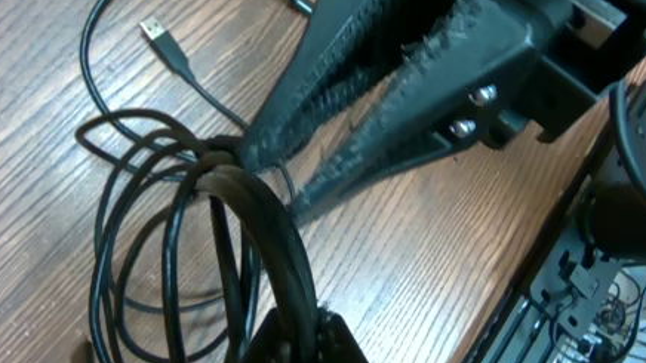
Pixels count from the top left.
hey which is further back, the spot at column 341, row 196 or the spot at column 535, row 322 -> It's the spot at column 535, row 322.
the depth at the spot at column 125, row 8? No need to be exact. -> It's 319 mm away.
depth from camera for the spot at column 145, row 300
No need to be exact. -> The depth is 314 mm.
